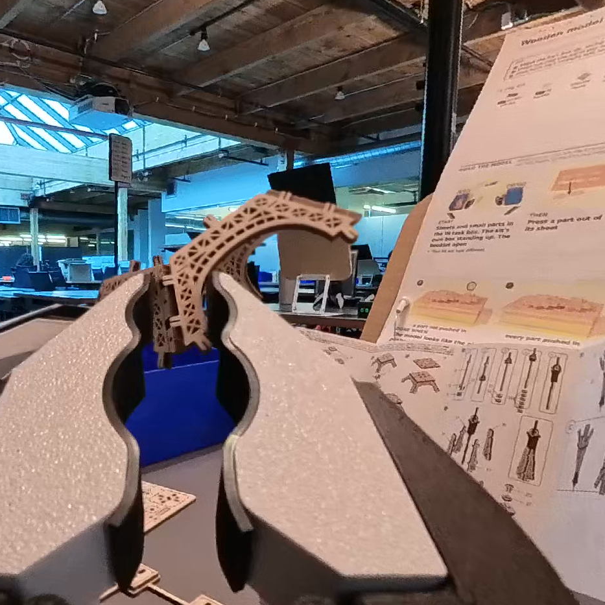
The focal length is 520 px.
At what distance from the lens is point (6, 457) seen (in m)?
0.069

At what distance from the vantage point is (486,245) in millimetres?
555

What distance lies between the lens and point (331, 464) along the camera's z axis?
8.0cm

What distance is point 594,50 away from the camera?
0.615 m

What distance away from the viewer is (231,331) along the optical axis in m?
0.106

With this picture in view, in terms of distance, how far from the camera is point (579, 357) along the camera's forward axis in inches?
17.16
